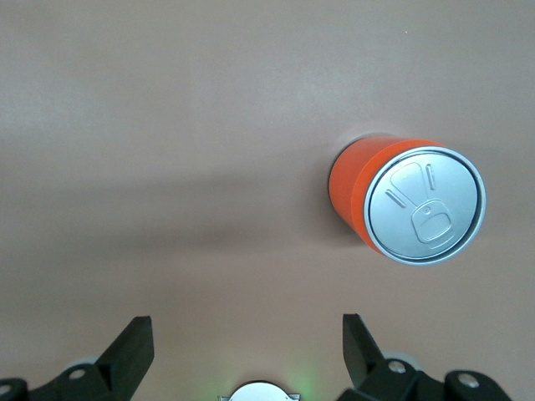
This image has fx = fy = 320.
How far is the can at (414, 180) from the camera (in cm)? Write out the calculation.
Real size: about 16.1 cm
Opposite edges: (378, 250), (435, 142)
Apparent size = sqrt((435 - 378)^2 + (250 - 142)^2) = 122 px
Distance = focal length * real size / apparent size = 320 * 16.1 / 122 = 42.2 cm
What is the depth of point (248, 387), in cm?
71.7
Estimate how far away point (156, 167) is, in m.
0.62
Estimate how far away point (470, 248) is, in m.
0.66
